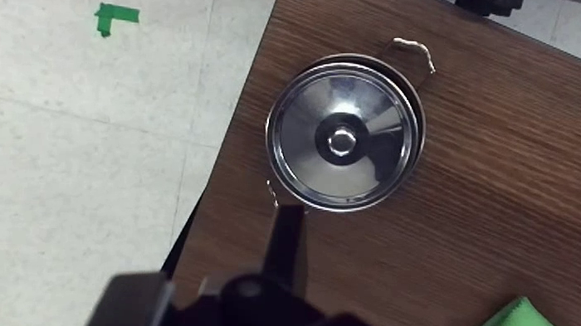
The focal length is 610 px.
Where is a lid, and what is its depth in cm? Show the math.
Pixel: (313, 162)
Endpoints: (282, 92), (407, 175)
Span in pixels = √((407 − 282)² + (175 − 92)²) = 150 px
Physical span ≈ 9.4 cm
Distance = focal length × physical span ÷ span in pixels = 610 × 9.4 ÷ 150 = 38.2 cm
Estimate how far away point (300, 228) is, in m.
0.141
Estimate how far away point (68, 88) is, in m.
1.157
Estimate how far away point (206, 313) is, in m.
0.113
